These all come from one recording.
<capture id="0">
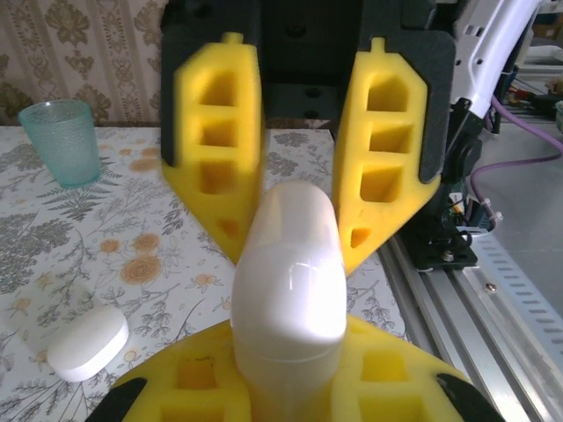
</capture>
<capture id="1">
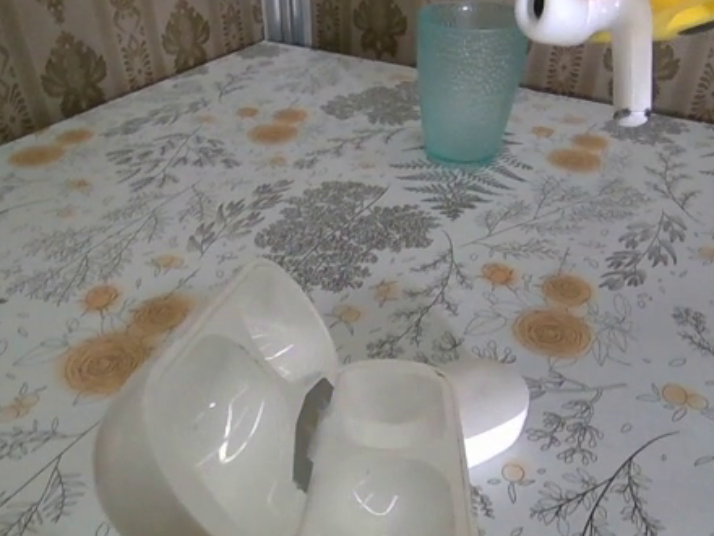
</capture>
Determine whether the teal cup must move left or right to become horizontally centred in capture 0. Right.
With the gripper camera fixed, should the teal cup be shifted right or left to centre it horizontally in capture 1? Left.
